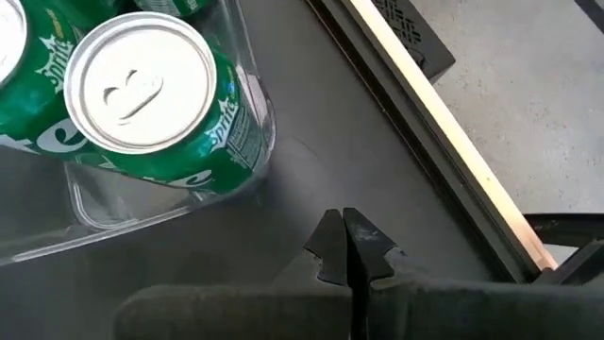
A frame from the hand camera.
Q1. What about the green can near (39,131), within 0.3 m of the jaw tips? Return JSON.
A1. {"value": true}

